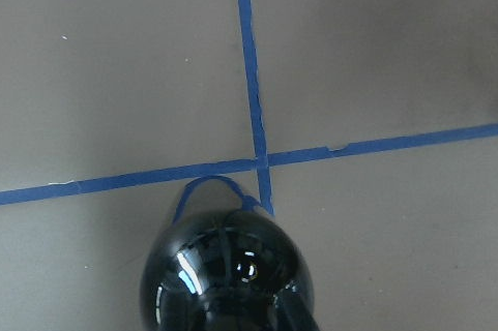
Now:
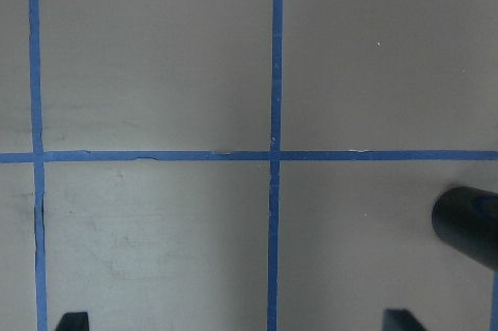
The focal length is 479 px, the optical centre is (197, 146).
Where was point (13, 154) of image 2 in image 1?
out of view
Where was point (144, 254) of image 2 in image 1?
out of view
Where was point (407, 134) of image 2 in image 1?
[125, 153]
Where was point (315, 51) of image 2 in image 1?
out of view
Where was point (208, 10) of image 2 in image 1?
out of view
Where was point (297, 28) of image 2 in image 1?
out of view
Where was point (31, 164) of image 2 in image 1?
out of view
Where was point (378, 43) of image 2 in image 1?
[64, 37]
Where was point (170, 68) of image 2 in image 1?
out of view
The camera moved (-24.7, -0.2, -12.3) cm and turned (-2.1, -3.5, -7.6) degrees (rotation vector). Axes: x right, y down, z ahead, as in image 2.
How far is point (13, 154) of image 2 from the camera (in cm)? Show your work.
Same point in image 1: out of view, so can't triangulate
Depth by eye: about 48.4 cm
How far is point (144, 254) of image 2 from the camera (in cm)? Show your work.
Same point in image 1: out of view, so can't triangulate
Depth by eye: about 49.6 cm
